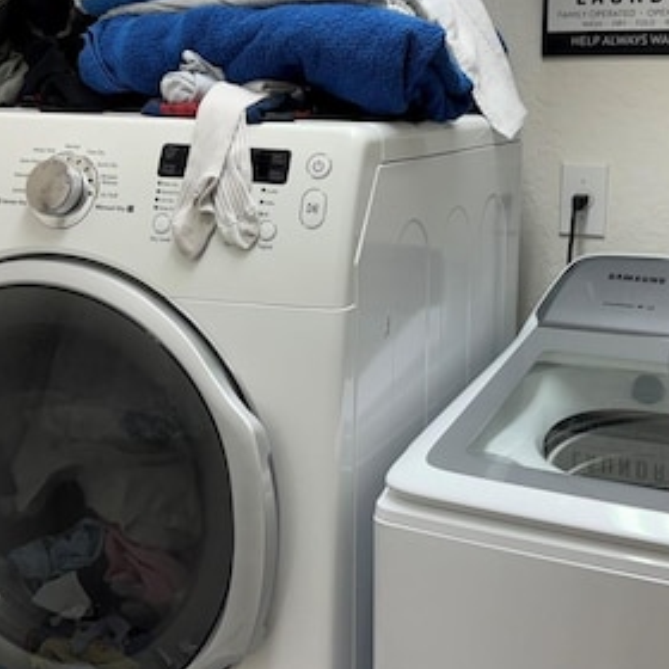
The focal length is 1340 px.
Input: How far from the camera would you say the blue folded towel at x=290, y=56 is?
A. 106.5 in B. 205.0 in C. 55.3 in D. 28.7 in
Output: C. 55.3 in
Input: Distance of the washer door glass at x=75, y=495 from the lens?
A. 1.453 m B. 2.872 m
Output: A. 1.453 m
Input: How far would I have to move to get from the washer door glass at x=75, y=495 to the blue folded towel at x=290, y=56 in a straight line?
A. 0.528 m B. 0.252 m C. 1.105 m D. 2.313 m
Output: A. 0.528 m
